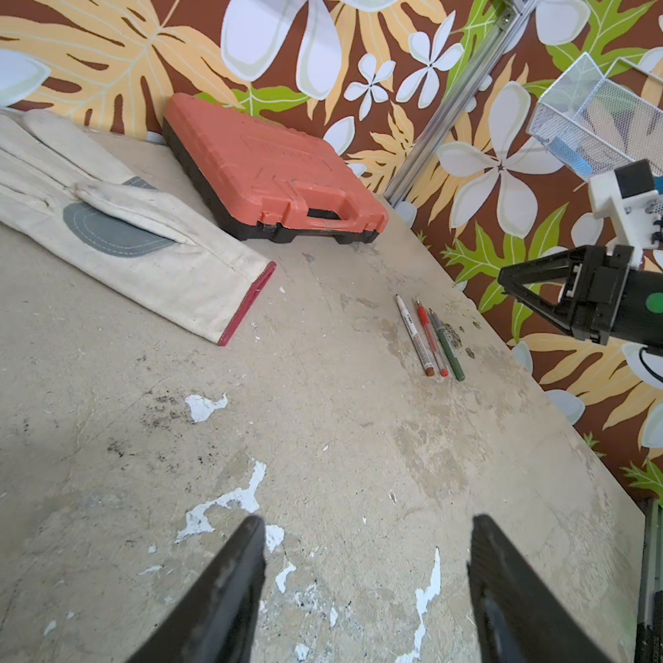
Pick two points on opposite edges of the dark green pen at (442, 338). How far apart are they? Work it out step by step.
Actual size ≈ 11.4 cm
Edges: (431, 310), (461, 381)
Apparent size = √((461 − 431)² + (381 − 310)²) = 77 px
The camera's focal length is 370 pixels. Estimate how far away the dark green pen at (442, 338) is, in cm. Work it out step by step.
Depth = focal length × actual size / apparent size = 370 × 11.4 / 77 = 54.8 cm
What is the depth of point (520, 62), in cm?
67.1
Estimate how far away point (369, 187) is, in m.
0.80
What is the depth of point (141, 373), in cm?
25.7
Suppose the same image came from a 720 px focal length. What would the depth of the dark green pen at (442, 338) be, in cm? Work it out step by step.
Depth = focal length × actual size / apparent size = 720 × 11.4 / 77 = 106.6 cm
